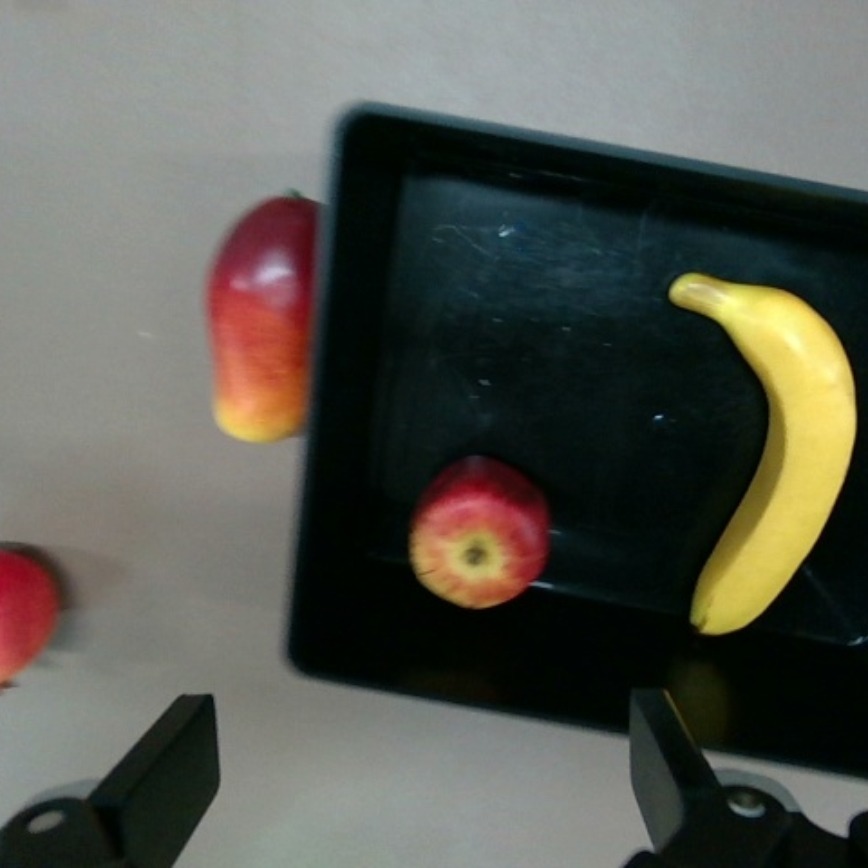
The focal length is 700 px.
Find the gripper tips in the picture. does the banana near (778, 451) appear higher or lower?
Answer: Higher.
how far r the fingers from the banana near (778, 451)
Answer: About 9.7 inches.
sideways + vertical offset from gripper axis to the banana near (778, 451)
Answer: Right by 6.3 inches, then up by 1.7 inches.
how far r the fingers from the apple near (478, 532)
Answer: About 6.5 inches.
